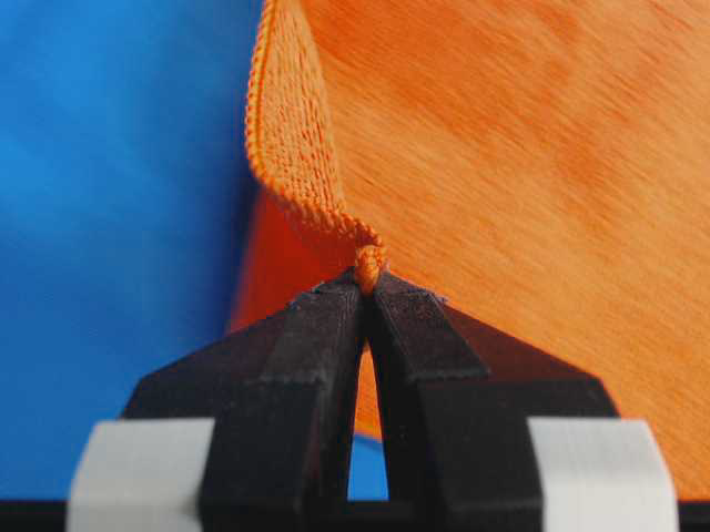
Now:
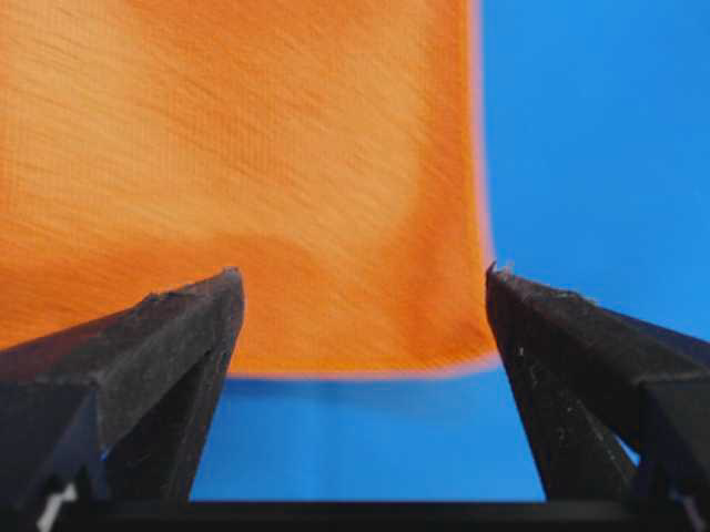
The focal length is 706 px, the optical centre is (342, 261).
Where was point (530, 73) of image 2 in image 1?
out of view
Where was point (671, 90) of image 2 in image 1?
out of view
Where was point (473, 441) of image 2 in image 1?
out of view
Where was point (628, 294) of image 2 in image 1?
out of view
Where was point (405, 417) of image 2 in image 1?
out of view
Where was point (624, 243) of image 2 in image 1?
out of view
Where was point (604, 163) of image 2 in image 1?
out of view
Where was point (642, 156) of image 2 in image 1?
out of view
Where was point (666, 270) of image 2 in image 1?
out of view
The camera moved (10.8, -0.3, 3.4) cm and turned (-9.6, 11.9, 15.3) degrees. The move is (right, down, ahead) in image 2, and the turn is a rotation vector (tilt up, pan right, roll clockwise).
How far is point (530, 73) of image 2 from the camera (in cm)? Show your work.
Match in image 1: out of view, so can't triangulate
Depth ~ 24.9 cm
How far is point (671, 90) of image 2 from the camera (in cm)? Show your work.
Match in image 1: out of view, so can't triangulate
Depth ~ 26.9 cm
